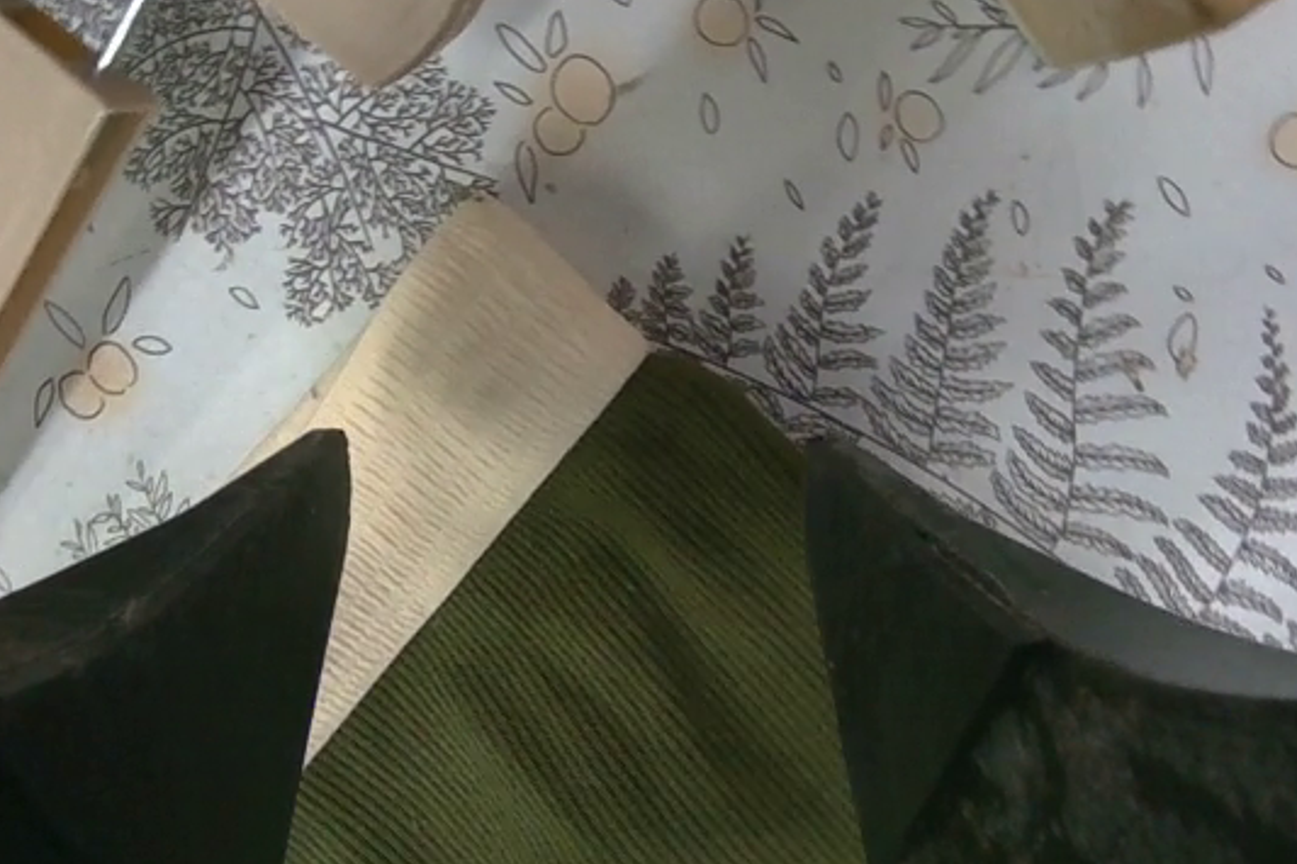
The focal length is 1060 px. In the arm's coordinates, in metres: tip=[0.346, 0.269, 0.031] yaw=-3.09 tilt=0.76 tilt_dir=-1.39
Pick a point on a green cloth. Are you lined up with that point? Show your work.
Green cloth: at (587, 750)
Spot straight below the gripper: (587, 422)
Error right in the image ≈ 0.000 m
Error up in the image ≈ -0.056 m
Image right, in the arm's axes = (cos(yaw), sin(yaw)) = (cos(-3.09), sin(-3.09)) = (-0.999, -0.052)
Image up, in the arm's axes = (-sin(yaw), cos(yaw)) = (0.052, -0.999)
Move = error right * image right + error up * image up = 0.000 * (-0.999, -0.052) + (-0.056) * (0.052, -0.999) = (-0.003, 0.056) m
Goal = tip + move = (0.346, 0.269) + (-0.003, 0.056) = (0.343, 0.325) m
Distance to move = sqrt((-0.003)^2 + 0.056^2) = 0.056 m
Lined up (within 0.02 m)? 0.056 >= 0.02, so no
